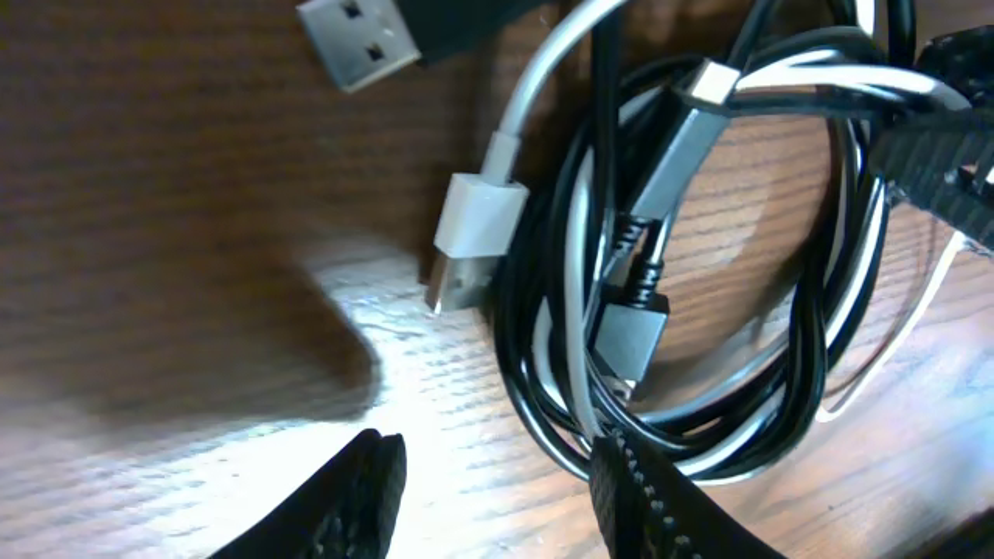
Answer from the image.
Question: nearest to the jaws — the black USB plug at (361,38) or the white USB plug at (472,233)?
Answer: Checking the black USB plug at (361,38) against the white USB plug at (472,233), the one nearer my gripper is the white USB plug.

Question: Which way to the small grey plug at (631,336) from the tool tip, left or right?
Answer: With respect to the fingers, the small grey plug at (631,336) is located on the right.

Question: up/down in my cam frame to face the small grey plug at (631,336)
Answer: To line up on the small grey plug at (631,336), the camera view shows the gripper should go up.

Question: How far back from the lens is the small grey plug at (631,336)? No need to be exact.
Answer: From the lens, the small grey plug at (631,336) is about 11cm away.

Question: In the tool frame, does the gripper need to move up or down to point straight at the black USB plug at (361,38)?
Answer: In the end effector's frame, pointing straight at the black USB plug at (361,38) requires the gripper to move up.

